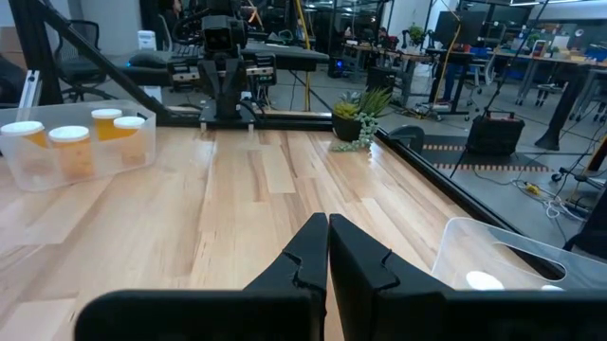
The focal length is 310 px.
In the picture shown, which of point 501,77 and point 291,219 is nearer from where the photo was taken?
point 291,219

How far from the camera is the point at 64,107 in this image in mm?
494

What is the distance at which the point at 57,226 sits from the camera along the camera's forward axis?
0.342m

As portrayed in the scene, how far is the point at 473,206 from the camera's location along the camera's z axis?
0.454 meters

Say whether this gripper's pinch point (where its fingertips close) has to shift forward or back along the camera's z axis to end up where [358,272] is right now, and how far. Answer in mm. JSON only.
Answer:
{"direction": "back", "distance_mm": 42}

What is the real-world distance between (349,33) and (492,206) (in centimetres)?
409.7

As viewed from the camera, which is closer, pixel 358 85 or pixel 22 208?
pixel 22 208

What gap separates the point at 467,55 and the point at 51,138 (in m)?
4.932

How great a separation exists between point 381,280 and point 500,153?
13.045 ft

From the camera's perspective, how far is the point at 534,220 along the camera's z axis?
2.173 meters

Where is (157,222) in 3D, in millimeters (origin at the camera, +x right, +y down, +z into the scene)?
(-174, 60, 369)

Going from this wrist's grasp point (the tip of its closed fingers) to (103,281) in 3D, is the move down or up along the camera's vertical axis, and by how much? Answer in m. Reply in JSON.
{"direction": "down", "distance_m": 0.082}

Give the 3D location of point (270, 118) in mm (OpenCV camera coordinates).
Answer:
(-77, -138, 775)

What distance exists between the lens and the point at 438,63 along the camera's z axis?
14.517 feet

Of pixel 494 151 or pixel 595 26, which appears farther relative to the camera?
pixel 595 26

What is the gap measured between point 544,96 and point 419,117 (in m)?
2.830

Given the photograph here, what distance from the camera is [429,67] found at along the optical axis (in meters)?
5.119

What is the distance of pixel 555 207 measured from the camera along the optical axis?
7.759 ft

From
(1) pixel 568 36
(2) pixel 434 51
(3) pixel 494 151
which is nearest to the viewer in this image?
(3) pixel 494 151

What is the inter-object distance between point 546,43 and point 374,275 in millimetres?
6877

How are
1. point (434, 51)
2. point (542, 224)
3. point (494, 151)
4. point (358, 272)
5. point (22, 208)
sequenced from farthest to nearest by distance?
point (434, 51) → point (494, 151) → point (542, 224) → point (22, 208) → point (358, 272)

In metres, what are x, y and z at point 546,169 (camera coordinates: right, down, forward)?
(2.543, -0.042, 3.116)

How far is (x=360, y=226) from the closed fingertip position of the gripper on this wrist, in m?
0.304

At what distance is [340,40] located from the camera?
17.814 ft

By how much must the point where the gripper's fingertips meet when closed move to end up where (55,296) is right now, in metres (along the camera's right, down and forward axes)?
(-0.222, 0.088, 0.151)

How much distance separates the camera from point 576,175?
2.635 metres

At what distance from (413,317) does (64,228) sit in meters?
0.414
